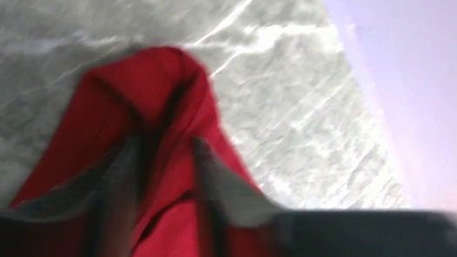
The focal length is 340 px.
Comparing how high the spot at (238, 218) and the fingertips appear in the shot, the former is lower.
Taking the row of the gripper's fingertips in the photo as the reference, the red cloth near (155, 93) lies above it.
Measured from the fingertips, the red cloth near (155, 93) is 1.0 inches away.
